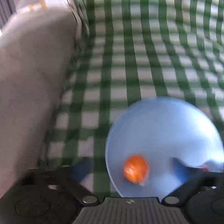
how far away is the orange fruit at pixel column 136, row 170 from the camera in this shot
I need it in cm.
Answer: The range from the camera to the orange fruit at pixel column 136, row 170 is 18.3 centimetres.
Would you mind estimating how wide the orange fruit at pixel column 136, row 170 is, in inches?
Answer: The orange fruit at pixel column 136, row 170 measures 1.5 inches across.
